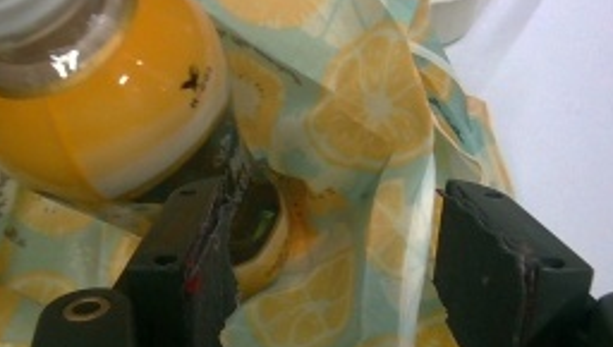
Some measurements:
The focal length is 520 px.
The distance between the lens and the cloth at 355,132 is 18.0 cm.
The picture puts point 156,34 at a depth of 10.7 cm.
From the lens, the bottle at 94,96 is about 10.1 cm away.
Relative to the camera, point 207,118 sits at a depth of 11.8 cm.
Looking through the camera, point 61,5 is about 9.0 cm away.
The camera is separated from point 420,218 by 16.2 cm.
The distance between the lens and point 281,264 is 20.8 cm.
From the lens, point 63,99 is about 10.0 cm away.
